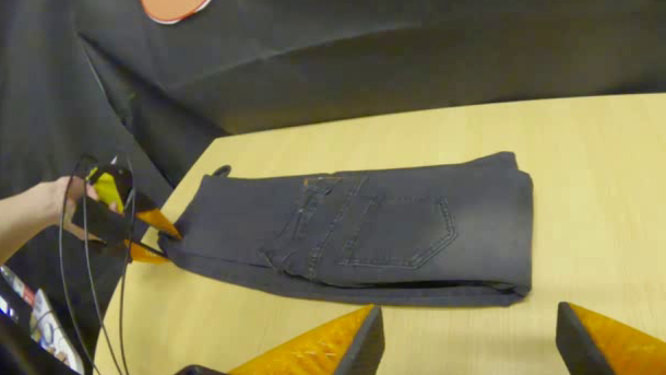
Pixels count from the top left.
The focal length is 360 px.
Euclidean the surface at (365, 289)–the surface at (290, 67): 550 millimetres
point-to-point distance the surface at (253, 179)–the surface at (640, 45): 756 millimetres
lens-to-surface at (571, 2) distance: 372 millimetres
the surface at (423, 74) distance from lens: 615 millimetres
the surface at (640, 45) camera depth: 360 millimetres
